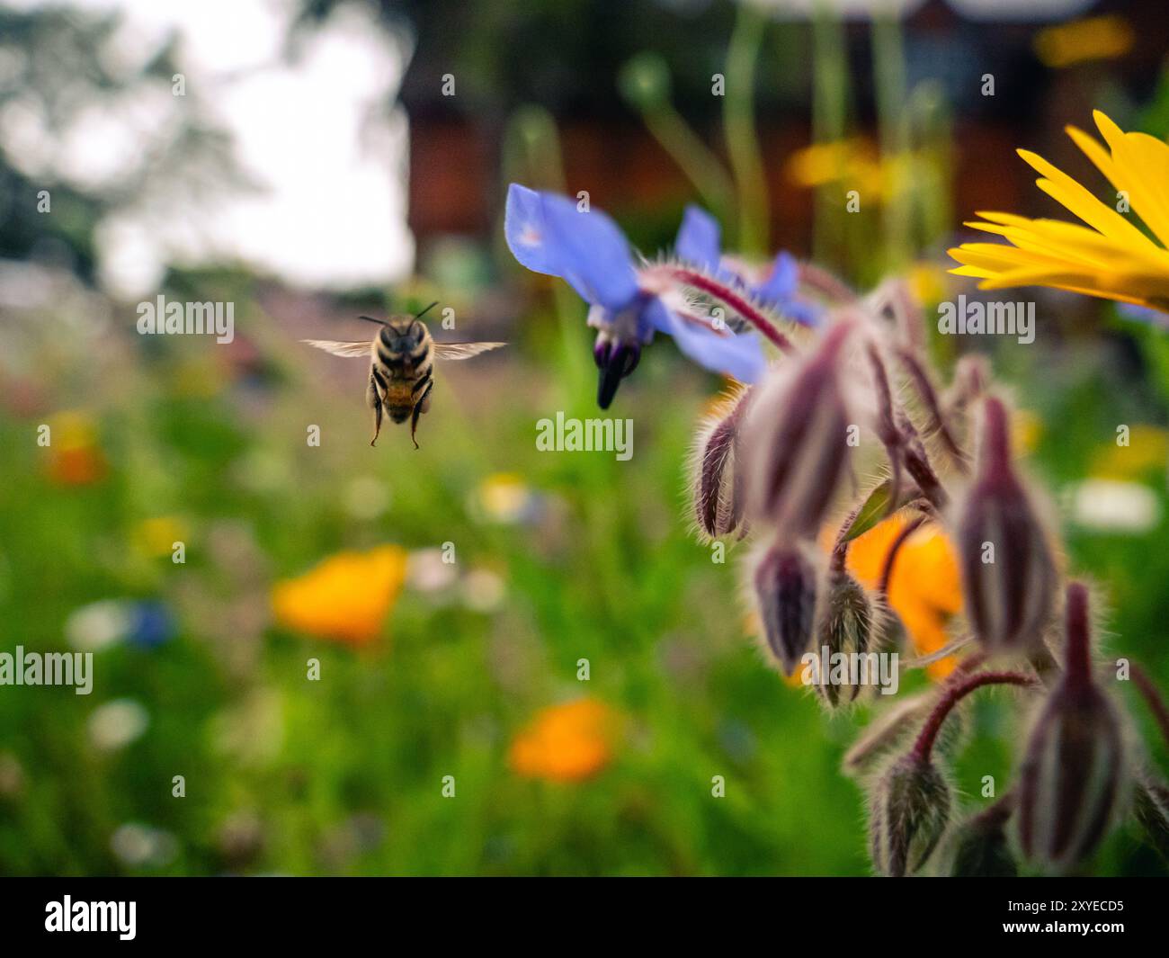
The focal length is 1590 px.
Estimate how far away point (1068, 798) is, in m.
0.104
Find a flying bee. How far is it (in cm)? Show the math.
Position in the image: (402, 366)
Endpoints: (302, 341), (505, 343)
Size in the image = sqrt((505 - 302)^2 + (343 - 341)^2) = 203 px
Actual size: about 2.2 cm
Depth = focal length * actual size / size in the image = 1590 * 2.2 / 203 = 17.2 cm
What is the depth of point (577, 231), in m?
0.113
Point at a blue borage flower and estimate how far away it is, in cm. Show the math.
Position in the image: (620, 289)
Endpoints: (509, 205), (756, 380)
Size in the image = sqrt((756 - 509)^2 + (380 - 205)^2) = 303 px
Actual size: about 2.2 cm
Depth = focal length * actual size / size in the image = 1590 * 2.2 / 303 = 11.5 cm
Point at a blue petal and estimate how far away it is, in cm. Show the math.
Position in the image: (571, 246)
Endpoints: (507, 201), (636, 292)
Size in the image = sqrt((636 - 507)^2 + (292 - 201)^2) = 158 px
Actual size: about 1.1 cm
Depth = focal length * actual size / size in the image = 1590 * 1.1 / 158 = 11.1 cm
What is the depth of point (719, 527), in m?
0.115
